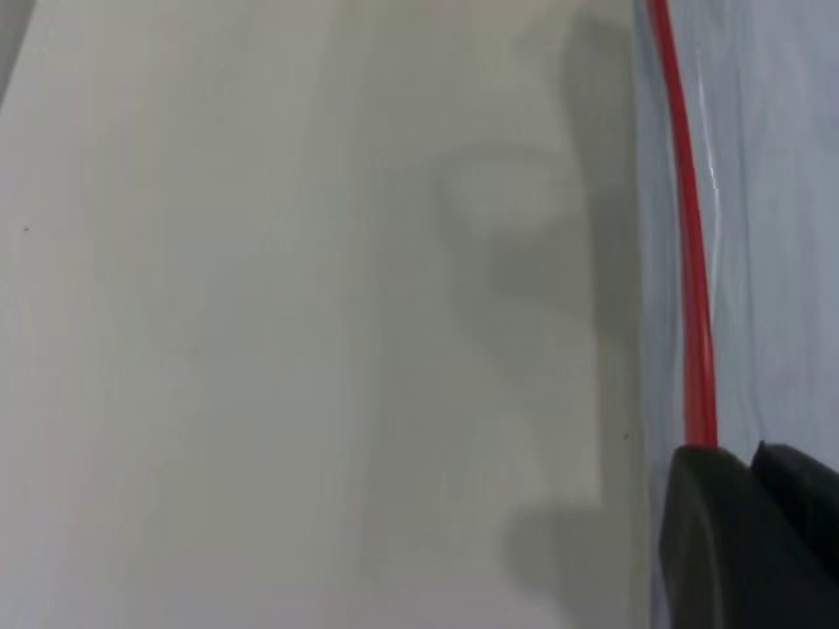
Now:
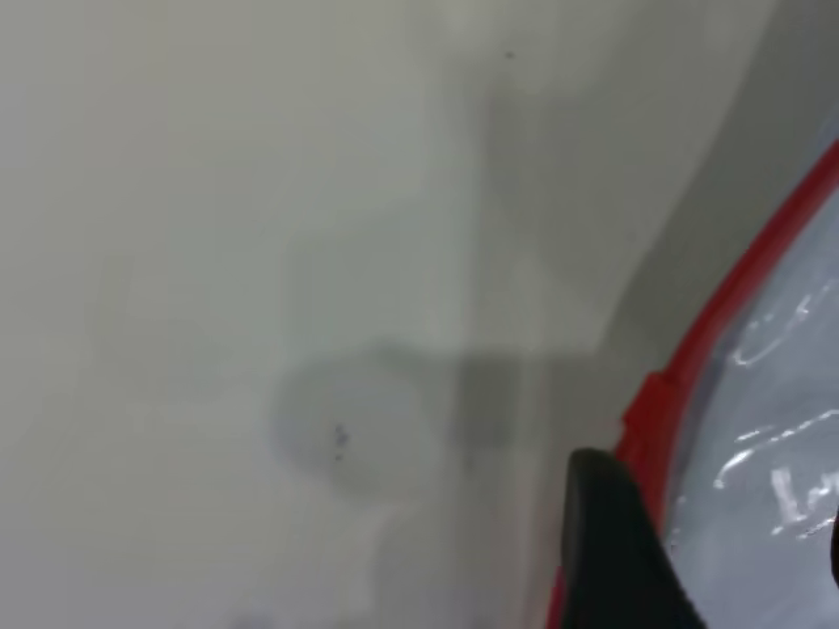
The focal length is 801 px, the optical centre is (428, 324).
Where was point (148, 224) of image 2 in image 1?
[384, 541]
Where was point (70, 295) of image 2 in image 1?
[333, 589]
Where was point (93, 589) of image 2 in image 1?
out of view
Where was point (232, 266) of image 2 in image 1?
[437, 574]
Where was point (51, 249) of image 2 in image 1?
[323, 556]
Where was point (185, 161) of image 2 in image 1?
[408, 498]
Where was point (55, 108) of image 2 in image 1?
[329, 460]
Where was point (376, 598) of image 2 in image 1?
out of view
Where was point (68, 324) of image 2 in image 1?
[332, 609]
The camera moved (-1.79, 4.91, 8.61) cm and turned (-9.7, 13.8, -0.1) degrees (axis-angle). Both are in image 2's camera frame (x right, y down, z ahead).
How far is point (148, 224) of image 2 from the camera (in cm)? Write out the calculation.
In image 1: (384, 541)
Lens distortion: small
Without the rotation = (384, 541) rotated by (9.7, -13.8, 0.1) degrees = (188, 406)
Parallax in y = 406 - 224 = 182 px
Pixels from centre = 406 - 324 = 82 px
Depth = (focal length · move down - pixels from centre · move ahead) / parallax = (801 · 4.91 - 82 · 8.61) / 182 = (3932.91 - 706.02) / 182 = 3226.89 / 182 = 17.7 cm
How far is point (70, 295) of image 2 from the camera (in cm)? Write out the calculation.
In image 1: (333, 589)
Lens distortion: small
Without the rotation = (333, 589) rotated by (9.7, -13.8, 0.1) degrees = (135, 455)
Parallax in y = 455 - 295 = 160 px
Pixels from centre = 455 - 324 = 131 px
Depth = (focal length · move down - pixels from centre · move ahead) / parallax = (801 · 4.91 - 131 · 8.61) / 160 = (3932.91 - 1127.91) / 160 = 2805 / 160 = 17.5 cm
